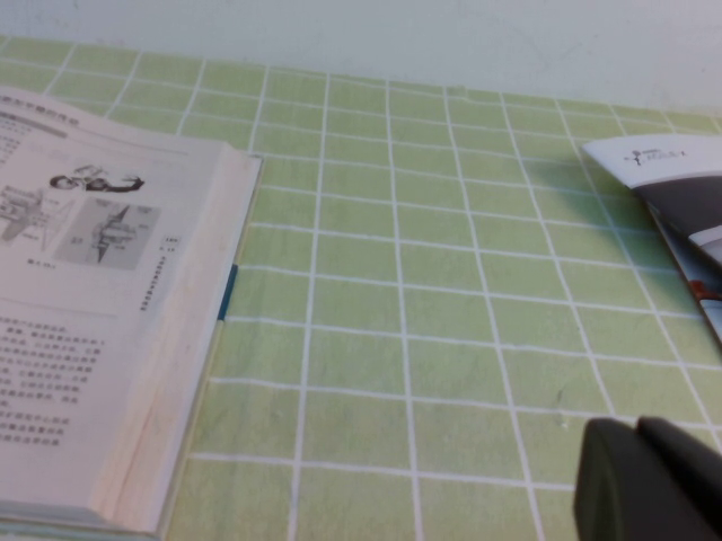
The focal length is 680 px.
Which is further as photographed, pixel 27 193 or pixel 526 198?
pixel 526 198

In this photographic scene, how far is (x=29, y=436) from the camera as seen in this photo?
0.864 feet

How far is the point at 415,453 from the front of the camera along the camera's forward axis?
0.294 meters

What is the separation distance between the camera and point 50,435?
10.44 inches

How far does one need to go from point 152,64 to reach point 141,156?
4.99 inches

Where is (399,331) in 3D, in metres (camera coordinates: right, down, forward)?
(0.020, 0.023, 0.343)

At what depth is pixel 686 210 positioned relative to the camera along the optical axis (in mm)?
400

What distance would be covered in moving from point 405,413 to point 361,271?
9.4cm

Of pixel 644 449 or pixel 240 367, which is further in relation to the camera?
pixel 240 367

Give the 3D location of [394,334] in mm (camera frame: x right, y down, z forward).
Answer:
(18, 24, 342)

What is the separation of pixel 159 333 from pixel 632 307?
252mm

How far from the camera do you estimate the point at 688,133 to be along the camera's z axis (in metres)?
0.541

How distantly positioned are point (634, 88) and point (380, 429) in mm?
393

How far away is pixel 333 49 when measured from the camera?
51.3cm

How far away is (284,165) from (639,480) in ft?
1.194

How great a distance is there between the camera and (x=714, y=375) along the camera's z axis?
35.2 centimetres

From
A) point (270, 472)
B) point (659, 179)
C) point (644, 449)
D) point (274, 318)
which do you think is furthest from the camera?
point (659, 179)

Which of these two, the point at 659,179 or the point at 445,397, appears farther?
the point at 659,179

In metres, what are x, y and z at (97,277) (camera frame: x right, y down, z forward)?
(-0.126, -0.004, 0.332)

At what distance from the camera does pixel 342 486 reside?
0.277m

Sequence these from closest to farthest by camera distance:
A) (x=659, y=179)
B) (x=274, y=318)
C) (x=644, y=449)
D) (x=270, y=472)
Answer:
(x=644, y=449) < (x=270, y=472) < (x=274, y=318) < (x=659, y=179)

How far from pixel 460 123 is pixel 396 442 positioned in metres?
0.285

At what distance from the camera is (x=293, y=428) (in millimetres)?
294
